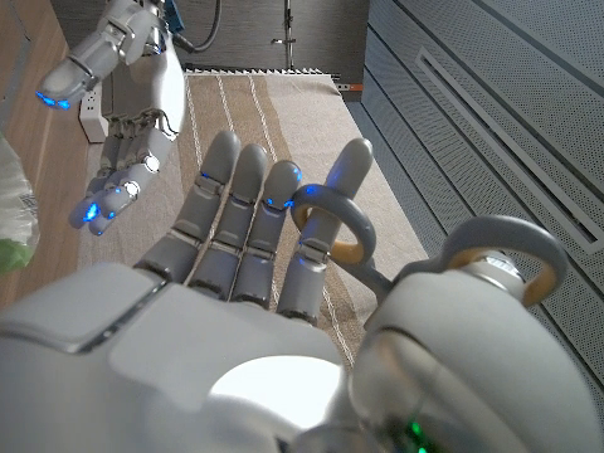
For point column 482, row 64 versus point column 413, row 34, closer to the camera is point column 482, row 64.
For point column 5, row 194 versus point column 344, row 162, closer to the camera is point column 344, row 162.
For point column 379, row 49 versus point column 292, row 120, closer to the camera is point column 292, row 120.
The depth of point column 223, row 126 is 87 cm.
